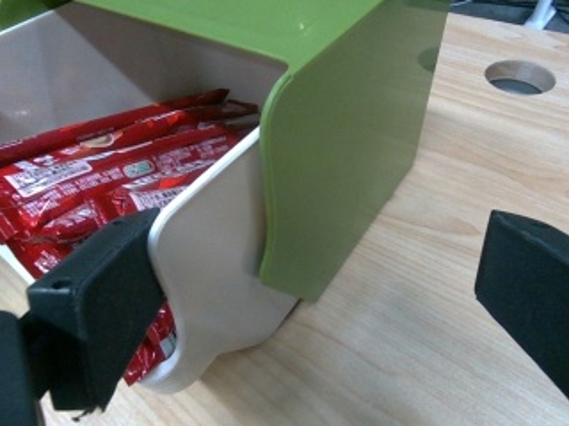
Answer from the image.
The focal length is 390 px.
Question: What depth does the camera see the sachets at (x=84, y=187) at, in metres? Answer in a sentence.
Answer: The sachets at (x=84, y=187) lies at roughly 0.152 m from the camera.

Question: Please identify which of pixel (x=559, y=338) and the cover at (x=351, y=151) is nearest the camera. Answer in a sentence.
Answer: Depth-wise, of pixel (x=559, y=338) and the cover at (x=351, y=151), the nearer is pixel (x=559, y=338).

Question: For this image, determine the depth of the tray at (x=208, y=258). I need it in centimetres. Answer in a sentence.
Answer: From where the picture was taken, the tray at (x=208, y=258) is about 9.7 cm away.

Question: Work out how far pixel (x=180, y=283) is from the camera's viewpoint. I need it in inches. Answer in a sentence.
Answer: Pixel (x=180, y=283) has a depth from the camera of 3.6 in.

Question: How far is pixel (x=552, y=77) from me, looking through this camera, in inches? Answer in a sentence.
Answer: The distance from the camera to pixel (x=552, y=77) is 11.9 in.

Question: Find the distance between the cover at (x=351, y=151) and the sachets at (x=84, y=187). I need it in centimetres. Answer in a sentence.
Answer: The 3D distance between the cover at (x=351, y=151) and the sachets at (x=84, y=187) comes to 10.5 cm.

